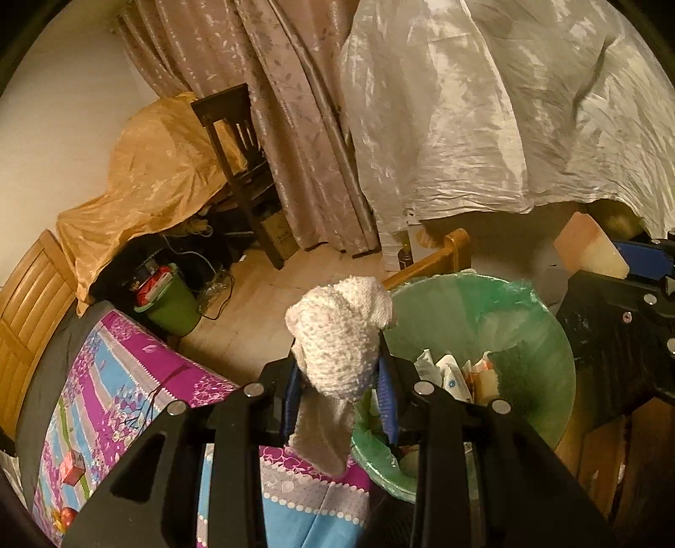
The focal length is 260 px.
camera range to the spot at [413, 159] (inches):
17.3
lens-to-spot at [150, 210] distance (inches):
39.8
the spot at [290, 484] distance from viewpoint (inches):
7.6
